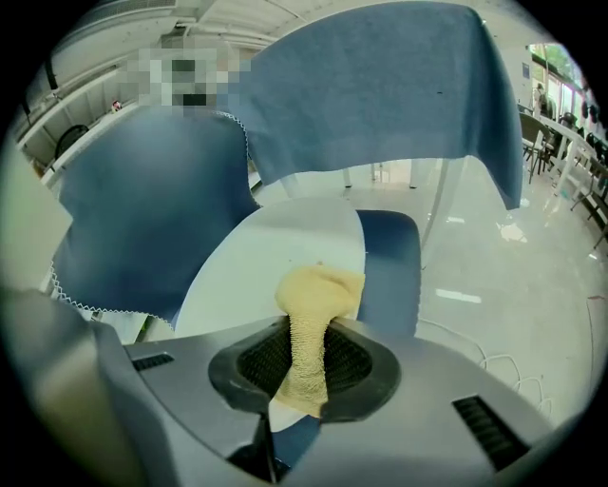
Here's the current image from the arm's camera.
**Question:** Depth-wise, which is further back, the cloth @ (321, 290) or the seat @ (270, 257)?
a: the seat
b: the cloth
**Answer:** a

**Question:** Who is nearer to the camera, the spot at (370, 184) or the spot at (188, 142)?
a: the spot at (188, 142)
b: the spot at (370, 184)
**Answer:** a

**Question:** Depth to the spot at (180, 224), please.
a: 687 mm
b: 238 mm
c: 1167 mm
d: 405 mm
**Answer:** b

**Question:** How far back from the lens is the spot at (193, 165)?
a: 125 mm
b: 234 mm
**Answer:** b

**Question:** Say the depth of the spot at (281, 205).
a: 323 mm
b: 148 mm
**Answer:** a

